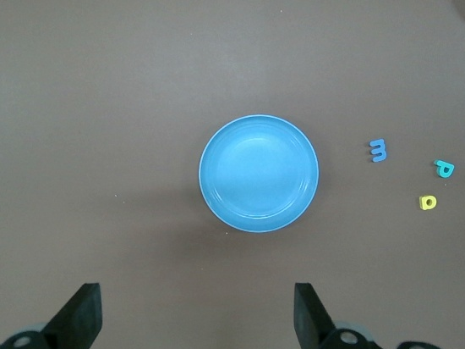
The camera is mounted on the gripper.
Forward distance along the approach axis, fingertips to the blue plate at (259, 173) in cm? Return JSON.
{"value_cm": 39.8}
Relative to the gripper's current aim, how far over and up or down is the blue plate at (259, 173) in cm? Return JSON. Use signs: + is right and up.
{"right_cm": 7.8, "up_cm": 1.6}
